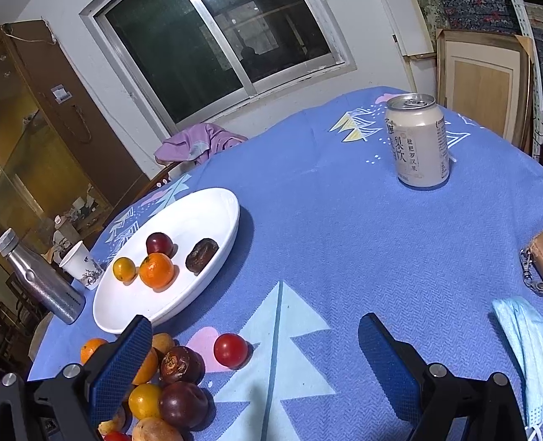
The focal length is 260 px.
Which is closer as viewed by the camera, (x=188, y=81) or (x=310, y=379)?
(x=310, y=379)

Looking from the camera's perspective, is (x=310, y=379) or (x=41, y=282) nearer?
(x=310, y=379)

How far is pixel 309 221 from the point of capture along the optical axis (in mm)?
285

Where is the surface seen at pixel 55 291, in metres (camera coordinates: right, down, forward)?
(-0.394, 0.120, 0.334)

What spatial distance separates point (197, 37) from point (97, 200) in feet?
3.545

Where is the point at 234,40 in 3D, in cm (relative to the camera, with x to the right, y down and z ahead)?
(-18.6, -100.9, 117.4)

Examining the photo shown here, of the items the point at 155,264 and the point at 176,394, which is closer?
the point at 176,394

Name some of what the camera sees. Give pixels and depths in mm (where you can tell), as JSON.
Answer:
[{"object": "face mask", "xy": [531, 352]}, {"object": "lone tomato", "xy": [231, 350], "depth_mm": 173}, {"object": "drink can", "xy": [418, 141], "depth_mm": 210}, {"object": "white oval dish", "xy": [209, 214], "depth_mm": 373}]

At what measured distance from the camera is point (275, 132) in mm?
566

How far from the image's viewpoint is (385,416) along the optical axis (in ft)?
0.355

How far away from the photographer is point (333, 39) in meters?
1.142

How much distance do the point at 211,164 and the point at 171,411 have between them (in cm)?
51.6

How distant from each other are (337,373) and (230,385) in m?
0.085

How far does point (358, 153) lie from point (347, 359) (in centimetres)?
28.5

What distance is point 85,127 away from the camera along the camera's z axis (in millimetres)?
1058

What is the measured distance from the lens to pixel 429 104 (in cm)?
19.4

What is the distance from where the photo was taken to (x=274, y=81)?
4.304ft

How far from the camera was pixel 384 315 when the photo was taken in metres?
0.164
